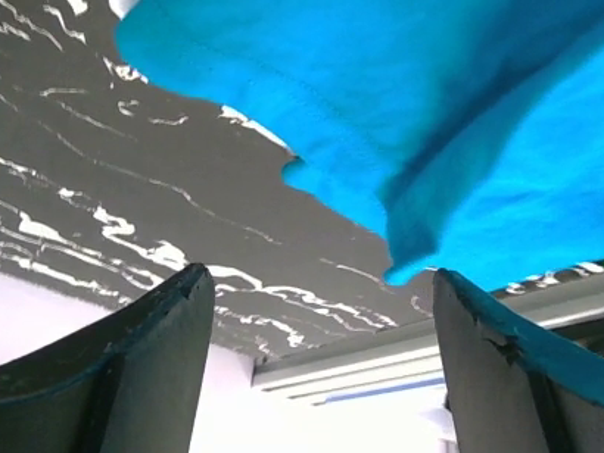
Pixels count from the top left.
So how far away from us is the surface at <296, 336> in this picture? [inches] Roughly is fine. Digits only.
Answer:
15
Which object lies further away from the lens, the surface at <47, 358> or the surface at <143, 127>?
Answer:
surface at <143, 127>
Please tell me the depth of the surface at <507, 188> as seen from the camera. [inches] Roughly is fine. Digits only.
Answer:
8
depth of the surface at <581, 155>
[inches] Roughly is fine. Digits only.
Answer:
7
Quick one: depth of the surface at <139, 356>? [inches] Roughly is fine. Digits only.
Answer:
4
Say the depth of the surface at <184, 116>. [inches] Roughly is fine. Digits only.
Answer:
8
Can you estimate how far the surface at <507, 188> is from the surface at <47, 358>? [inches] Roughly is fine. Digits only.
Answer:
6
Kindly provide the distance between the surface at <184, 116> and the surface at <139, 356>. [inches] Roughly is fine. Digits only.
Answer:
5
